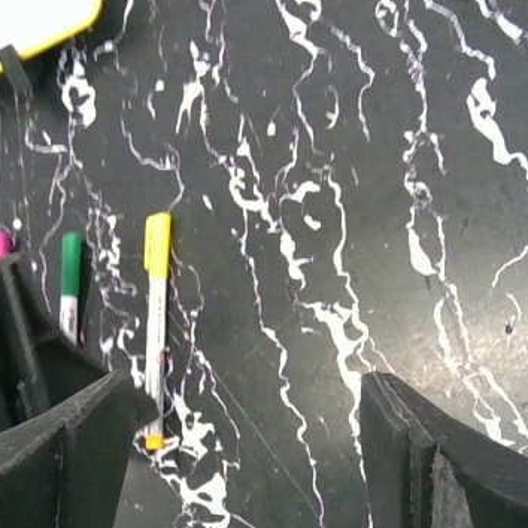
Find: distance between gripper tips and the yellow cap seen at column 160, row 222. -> 23.0 cm
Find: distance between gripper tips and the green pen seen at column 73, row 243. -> 26.5 cm
